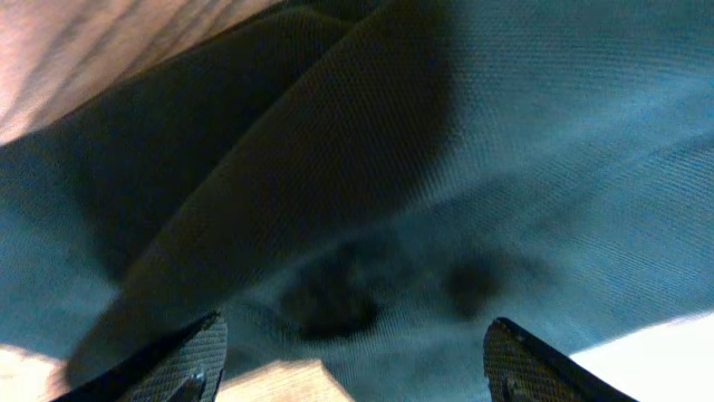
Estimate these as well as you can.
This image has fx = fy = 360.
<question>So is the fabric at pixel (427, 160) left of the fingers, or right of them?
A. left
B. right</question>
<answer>B</answer>
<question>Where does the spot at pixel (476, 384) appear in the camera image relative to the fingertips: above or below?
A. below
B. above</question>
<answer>A</answer>
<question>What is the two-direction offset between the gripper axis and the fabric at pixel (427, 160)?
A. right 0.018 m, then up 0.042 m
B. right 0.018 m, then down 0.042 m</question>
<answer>A</answer>
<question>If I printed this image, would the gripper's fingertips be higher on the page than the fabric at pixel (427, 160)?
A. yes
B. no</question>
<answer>B</answer>
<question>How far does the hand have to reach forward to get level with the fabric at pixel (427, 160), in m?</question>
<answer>0.014 m</answer>
